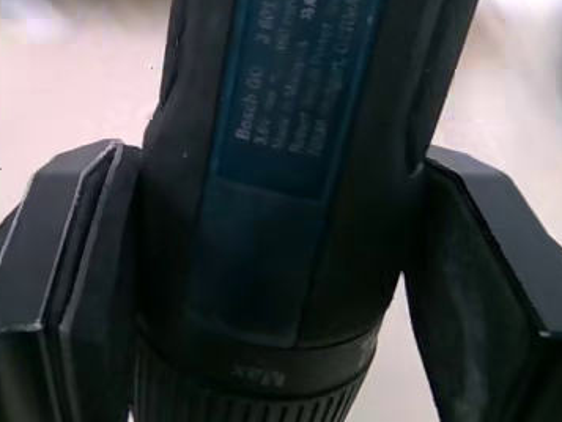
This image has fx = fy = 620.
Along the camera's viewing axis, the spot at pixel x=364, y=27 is 2.4 inches out.
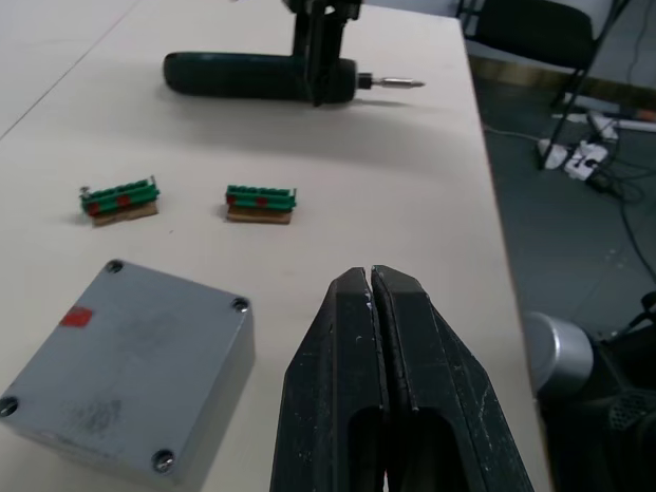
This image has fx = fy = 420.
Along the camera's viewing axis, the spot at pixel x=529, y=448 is 7.7 inches out.
